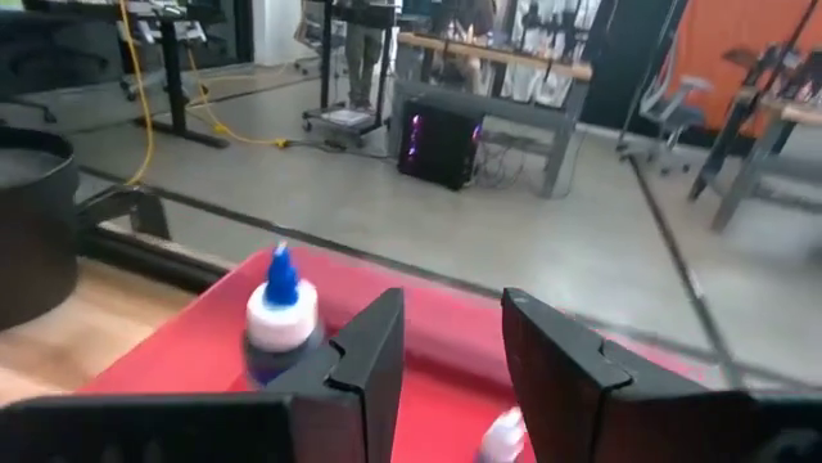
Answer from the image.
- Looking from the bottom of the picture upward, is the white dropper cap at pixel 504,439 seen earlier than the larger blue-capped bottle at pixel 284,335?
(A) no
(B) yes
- (B) yes
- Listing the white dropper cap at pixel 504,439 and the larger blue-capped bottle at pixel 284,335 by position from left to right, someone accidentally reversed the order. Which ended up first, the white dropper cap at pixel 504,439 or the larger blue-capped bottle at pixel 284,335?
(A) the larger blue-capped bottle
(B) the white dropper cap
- (B) the white dropper cap
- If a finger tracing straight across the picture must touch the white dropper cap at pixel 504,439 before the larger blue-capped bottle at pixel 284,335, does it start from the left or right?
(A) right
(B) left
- (A) right
